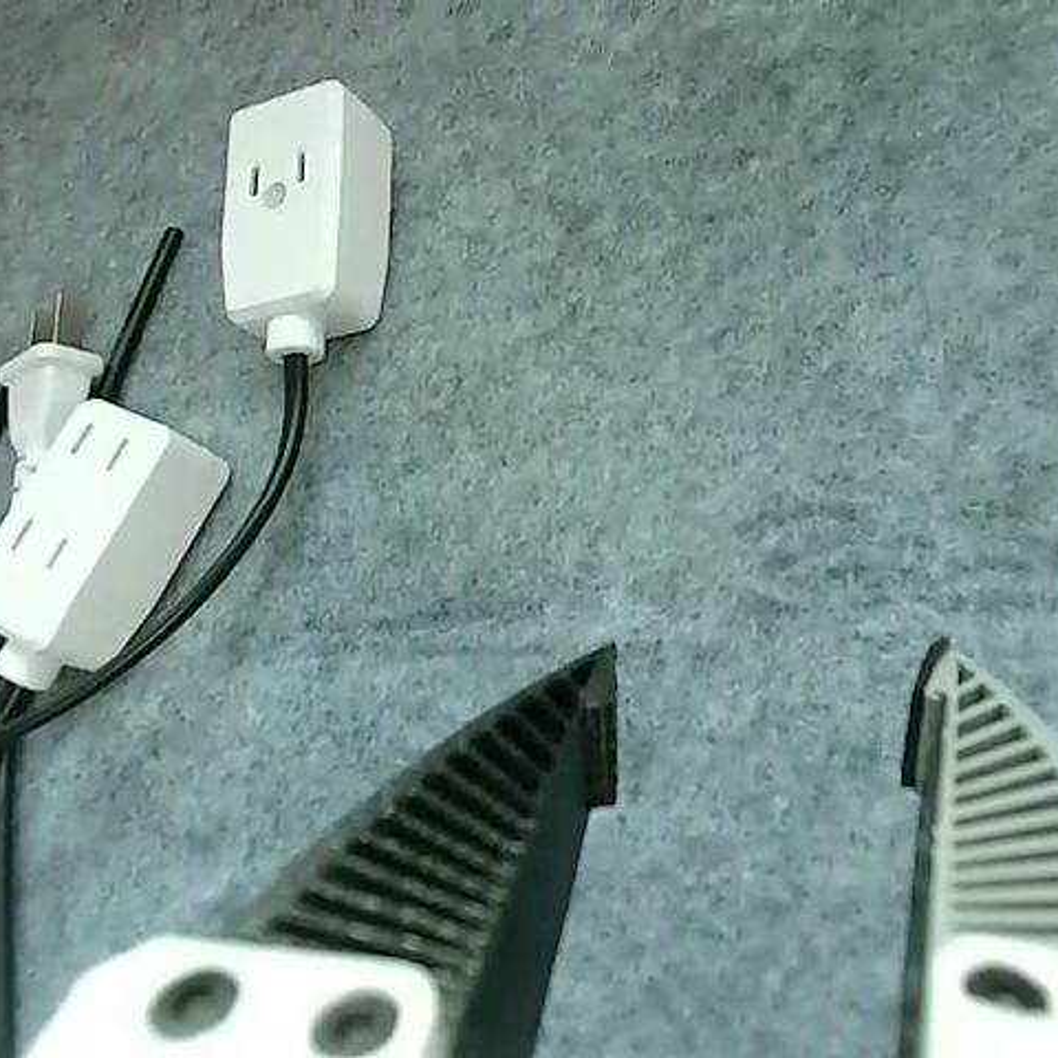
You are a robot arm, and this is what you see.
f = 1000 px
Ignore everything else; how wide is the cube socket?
Best guess: 1.3 inches.
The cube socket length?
I make the cube socket about 2.2 inches.
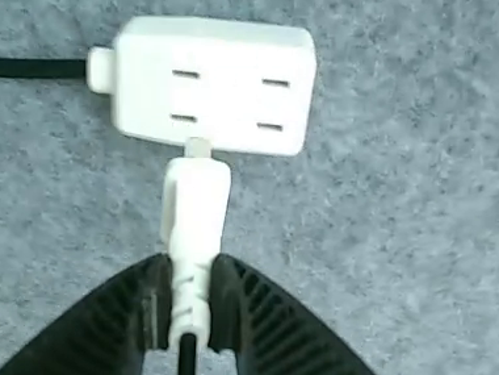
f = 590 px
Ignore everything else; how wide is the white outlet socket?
Best guess: 1.3 inches.
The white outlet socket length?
I make the white outlet socket about 2.4 inches.
